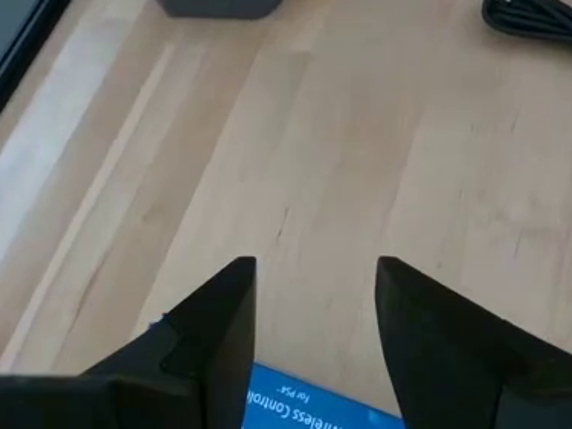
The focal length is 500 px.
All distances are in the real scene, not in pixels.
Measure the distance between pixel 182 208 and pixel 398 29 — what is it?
0.706ft

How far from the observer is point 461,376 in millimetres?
69

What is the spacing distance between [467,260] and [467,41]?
0.548ft

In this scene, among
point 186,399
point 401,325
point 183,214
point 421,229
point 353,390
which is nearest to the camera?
point 186,399

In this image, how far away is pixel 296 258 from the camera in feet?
1.061

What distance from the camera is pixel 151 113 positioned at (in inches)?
16.24

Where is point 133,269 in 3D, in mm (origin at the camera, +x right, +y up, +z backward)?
(-110, -39, -353)

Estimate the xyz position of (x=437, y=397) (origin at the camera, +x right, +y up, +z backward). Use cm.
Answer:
(2.3, -2.8, -7.7)

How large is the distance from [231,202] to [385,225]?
110 millimetres

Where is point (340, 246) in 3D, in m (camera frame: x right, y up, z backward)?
(0.035, -0.020, -0.319)

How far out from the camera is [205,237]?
348 millimetres

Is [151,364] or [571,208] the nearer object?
[151,364]

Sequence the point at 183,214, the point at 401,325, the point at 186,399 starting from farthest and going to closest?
the point at 183,214
the point at 401,325
the point at 186,399

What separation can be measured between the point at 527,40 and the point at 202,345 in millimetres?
359

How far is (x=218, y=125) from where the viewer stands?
1.270ft

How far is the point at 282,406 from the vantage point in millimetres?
224

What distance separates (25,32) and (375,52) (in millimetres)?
360

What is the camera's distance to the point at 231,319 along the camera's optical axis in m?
0.078

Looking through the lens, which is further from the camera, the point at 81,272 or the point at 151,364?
the point at 81,272

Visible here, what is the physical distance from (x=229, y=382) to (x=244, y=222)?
265 mm

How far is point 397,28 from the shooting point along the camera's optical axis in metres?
0.382

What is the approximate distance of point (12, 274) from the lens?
0.380 metres
